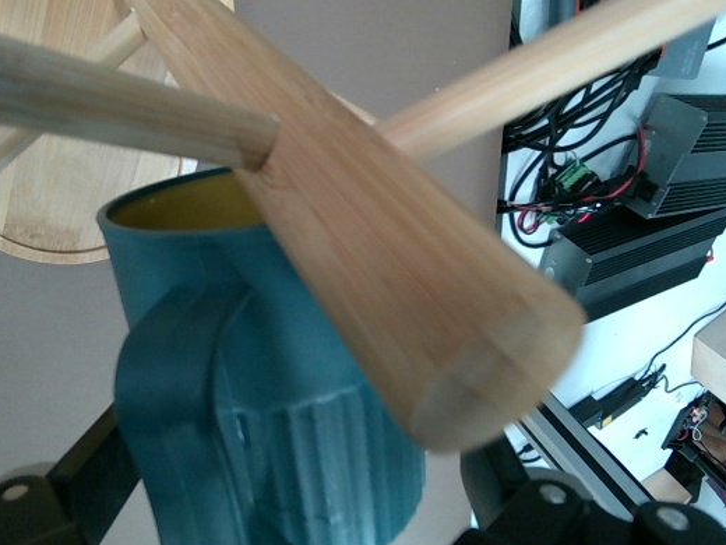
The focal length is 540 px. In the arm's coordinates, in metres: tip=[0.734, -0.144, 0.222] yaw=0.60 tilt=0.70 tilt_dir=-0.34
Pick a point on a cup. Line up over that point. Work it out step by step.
Cup: pixel (261, 419)
Spot straight below the gripper: (148, 136)
Offset right in the picture ~ -0.017 m (measured parallel to the ground, though from here the point appears right of the landing spot)
Offset up in the picture ~ 0.054 m (measured parallel to the ground, though from here the point appears below the landing spot)
Picture right, in the arm's axes = (cos(yaw), sin(yaw)) = (cos(0.60), sin(0.60)) = (0.825, 0.565)
Picture up, in the arm's axes = (-sin(yaw), cos(yaw)) = (-0.565, 0.825)
Move = offset right * picture right + offset up * picture up = -0.017 * (0.825, 0.565) + 0.054 * (-0.565, 0.825) = (-0.045, 0.035) m
New position = tip + move = (0.734, -0.144) + (-0.045, 0.035) = (0.689, -0.109) m
Distance to move = sqrt((-0.045)**2 + 0.035**2) = 0.057 m
Lined up already (within 0.02 m)? 0.057 >= 0.02, so no
